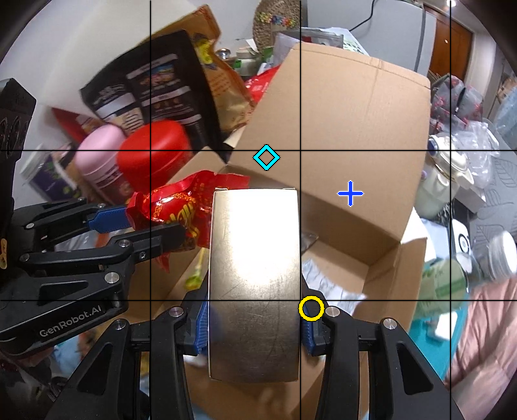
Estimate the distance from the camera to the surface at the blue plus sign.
That's 0.196 m.
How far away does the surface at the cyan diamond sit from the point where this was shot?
Looks like 0.231 m.
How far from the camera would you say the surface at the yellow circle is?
I'd estimate 0.081 m.
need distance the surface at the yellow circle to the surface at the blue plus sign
My estimate is 0.155 m.
